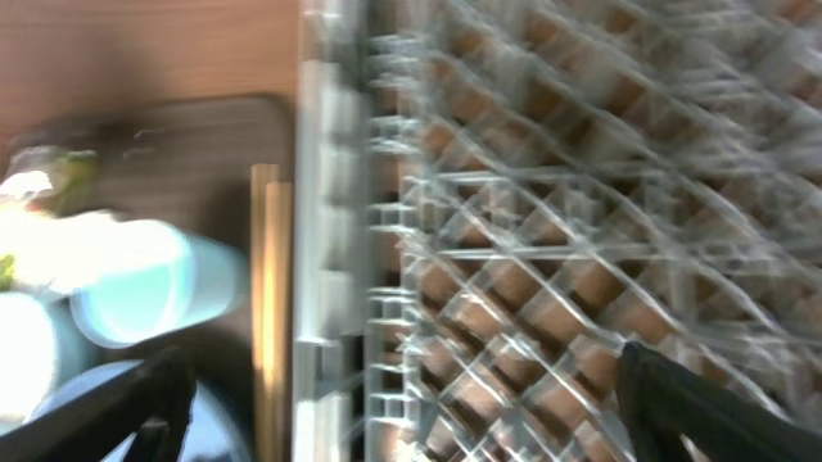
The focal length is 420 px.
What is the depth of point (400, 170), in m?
0.315
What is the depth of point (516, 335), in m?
0.286
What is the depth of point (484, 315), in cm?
29.1
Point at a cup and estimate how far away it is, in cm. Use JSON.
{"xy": [170, 282], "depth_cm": 27.1}
